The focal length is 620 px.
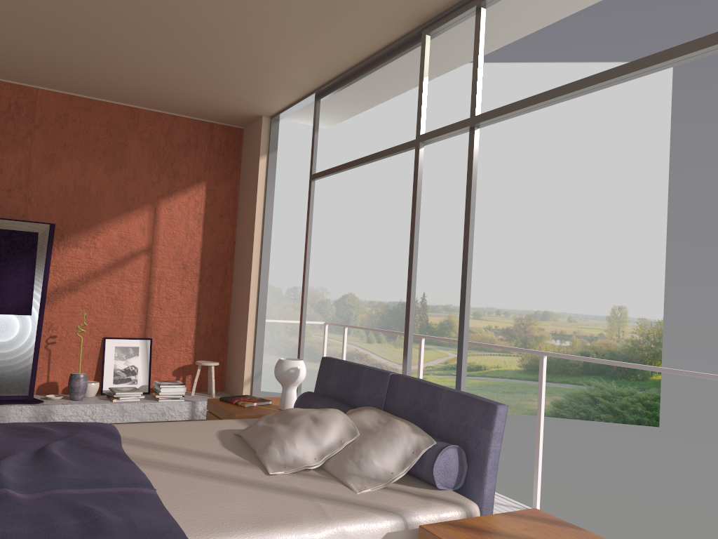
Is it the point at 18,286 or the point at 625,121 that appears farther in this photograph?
the point at 625,121

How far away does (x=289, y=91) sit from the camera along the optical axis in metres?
5.56

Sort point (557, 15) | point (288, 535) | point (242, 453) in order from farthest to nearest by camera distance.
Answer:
point (557, 15) > point (242, 453) > point (288, 535)

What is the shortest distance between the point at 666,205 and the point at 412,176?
8.91 metres

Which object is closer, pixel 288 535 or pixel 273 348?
pixel 288 535

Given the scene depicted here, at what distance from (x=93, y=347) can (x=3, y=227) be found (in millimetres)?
1406

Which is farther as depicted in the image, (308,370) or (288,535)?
(308,370)

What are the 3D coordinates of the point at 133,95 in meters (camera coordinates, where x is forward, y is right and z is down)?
(5.96, -2.16, -1.66)

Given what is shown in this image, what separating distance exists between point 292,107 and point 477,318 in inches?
692

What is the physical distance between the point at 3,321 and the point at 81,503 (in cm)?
388

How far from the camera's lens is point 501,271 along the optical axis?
22.4 metres

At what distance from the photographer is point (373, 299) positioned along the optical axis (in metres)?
23.1

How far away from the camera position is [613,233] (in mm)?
21814

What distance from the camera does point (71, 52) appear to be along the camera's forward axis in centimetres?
496

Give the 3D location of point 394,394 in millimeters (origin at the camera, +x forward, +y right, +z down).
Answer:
(3250, 185, 654)

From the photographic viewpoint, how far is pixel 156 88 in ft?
18.7

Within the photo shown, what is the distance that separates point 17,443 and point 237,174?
4410 mm

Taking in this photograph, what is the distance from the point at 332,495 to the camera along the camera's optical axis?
2.44 metres

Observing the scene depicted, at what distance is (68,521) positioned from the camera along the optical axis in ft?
6.27

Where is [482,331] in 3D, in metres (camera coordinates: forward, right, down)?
(22.39, 4.43, 2.23)

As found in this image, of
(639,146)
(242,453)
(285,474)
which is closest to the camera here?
(285,474)

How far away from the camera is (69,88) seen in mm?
5852

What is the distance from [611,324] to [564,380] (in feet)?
8.39
